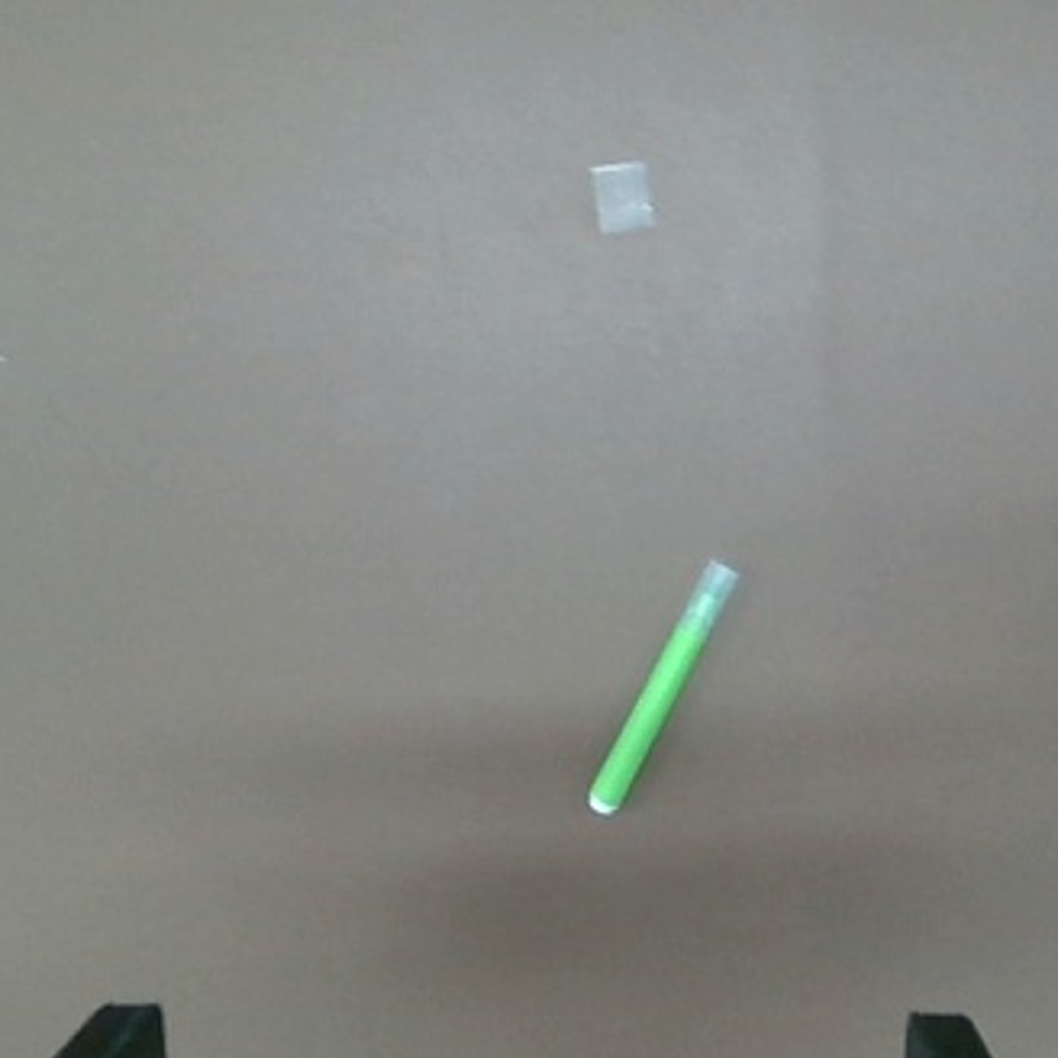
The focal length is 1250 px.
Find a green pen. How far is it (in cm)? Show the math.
Position in the image: (685, 646)
Opposite edges: (599, 810), (725, 570)
Size in the image = sqrt((725 - 599)**2 + (810 - 570)**2) = 271 px
Actual size ~ 12.9 cm
Distance = focal length * actual size / size in the image = 1250 * 12.9 / 271 = 59.5 cm
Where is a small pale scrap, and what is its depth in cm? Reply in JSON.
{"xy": [620, 182], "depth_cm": 57.4}
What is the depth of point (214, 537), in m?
0.595
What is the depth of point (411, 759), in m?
0.606
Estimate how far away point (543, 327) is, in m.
0.582
